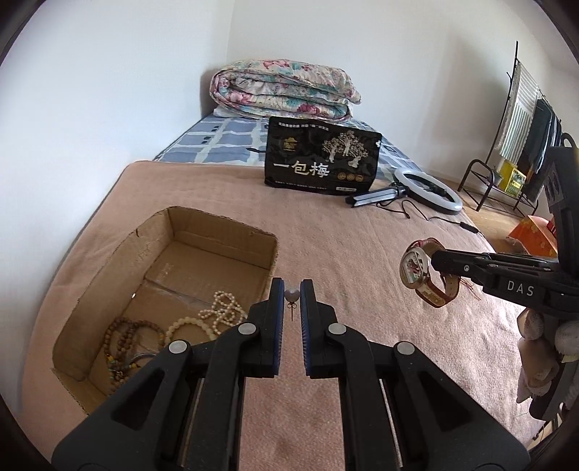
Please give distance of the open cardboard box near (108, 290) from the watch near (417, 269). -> 11.9 in
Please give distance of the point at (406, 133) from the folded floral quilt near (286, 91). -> 45.6 in
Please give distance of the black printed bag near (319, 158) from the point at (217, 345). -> 16.6 in
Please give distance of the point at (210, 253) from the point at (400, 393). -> 11.4 in
